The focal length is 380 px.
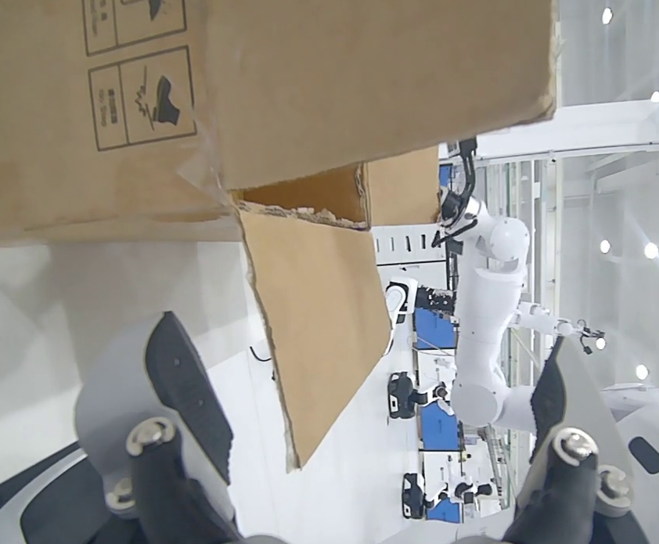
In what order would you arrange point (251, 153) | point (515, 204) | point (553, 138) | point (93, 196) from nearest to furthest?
point (251, 153) → point (93, 196) → point (553, 138) → point (515, 204)

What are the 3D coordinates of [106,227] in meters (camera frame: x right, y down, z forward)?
(-0.108, -0.021, 0.193)

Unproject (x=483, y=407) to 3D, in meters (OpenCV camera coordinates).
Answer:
(0.290, 0.254, 0.655)

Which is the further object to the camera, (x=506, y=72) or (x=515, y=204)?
(x=515, y=204)

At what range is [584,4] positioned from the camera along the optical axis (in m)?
4.925

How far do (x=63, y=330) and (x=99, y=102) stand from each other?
16.0 cm

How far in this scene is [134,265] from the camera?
321mm

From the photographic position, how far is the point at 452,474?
5.652 metres

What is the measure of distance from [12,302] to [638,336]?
685.2cm

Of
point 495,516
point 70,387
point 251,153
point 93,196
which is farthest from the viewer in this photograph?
point 495,516

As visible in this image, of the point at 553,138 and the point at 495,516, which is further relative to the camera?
the point at 553,138

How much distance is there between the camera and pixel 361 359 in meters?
0.283

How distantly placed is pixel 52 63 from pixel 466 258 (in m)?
0.601

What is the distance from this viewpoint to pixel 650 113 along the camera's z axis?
13.568 ft

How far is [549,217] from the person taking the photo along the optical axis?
6189 mm

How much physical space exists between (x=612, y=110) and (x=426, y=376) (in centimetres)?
426.5

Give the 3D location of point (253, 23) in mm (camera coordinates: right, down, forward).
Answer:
(-25, -83, 137)

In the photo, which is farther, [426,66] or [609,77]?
[609,77]

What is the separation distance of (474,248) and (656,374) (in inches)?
244.82

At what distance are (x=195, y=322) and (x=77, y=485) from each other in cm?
45.5

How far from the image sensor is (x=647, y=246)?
4776 millimetres

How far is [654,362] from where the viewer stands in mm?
4716

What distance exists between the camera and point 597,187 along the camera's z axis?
564.6cm
